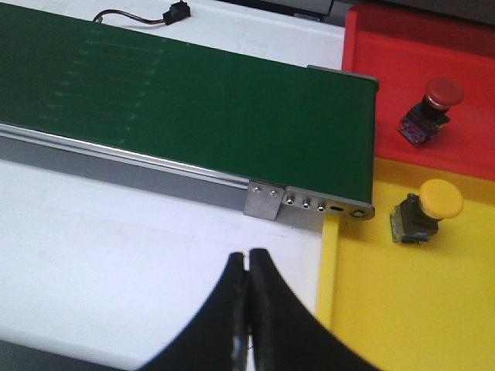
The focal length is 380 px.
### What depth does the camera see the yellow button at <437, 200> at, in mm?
It's 331mm away.

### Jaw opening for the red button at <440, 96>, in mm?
The red button at <440, 96>: about 37mm.

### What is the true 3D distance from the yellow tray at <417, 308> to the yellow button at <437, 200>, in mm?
About 106mm, straight-line.

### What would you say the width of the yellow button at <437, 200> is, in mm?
Best guess: 37mm.

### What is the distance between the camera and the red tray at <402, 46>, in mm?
It's 541mm away.

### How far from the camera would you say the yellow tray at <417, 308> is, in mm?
Roughly 358mm from the viewpoint.

